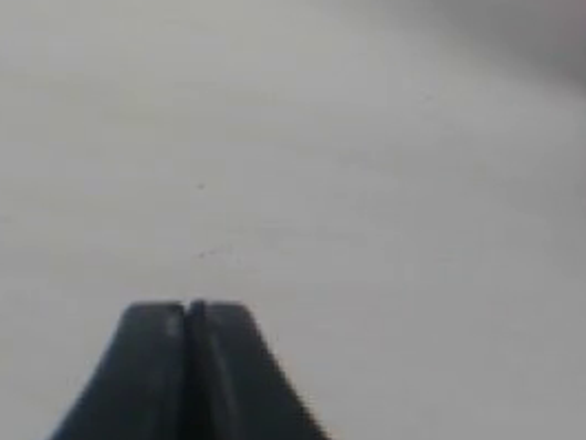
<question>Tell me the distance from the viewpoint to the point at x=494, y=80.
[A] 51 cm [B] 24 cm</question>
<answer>A</answer>
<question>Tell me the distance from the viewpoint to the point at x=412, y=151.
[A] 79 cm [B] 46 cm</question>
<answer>B</answer>
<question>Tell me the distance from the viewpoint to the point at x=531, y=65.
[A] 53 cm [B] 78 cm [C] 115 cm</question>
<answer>A</answer>
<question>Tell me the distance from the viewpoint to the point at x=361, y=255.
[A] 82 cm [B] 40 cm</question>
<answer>B</answer>
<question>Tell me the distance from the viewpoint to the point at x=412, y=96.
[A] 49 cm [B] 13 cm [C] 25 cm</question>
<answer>A</answer>
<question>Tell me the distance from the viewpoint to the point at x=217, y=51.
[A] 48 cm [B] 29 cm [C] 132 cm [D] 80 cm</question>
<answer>A</answer>
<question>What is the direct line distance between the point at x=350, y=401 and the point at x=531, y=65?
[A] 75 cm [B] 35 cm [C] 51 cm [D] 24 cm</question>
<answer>D</answer>
